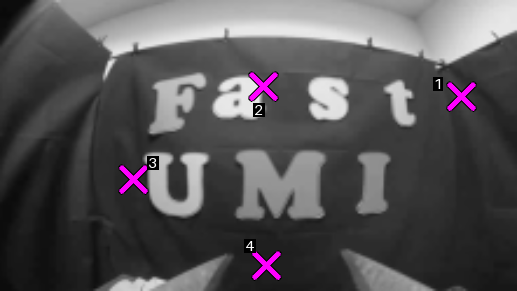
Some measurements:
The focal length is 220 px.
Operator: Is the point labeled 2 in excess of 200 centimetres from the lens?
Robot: no
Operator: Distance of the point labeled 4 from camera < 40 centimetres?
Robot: no
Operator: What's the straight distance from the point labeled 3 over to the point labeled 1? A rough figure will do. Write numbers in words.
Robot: two hundred seven centimetres
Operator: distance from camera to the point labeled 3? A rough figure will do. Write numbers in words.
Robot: ninety-three centimetres
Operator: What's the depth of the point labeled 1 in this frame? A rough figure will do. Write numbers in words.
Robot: ninety-six centimetres
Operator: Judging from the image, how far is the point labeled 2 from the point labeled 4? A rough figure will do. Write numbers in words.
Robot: ninety-five centimetres
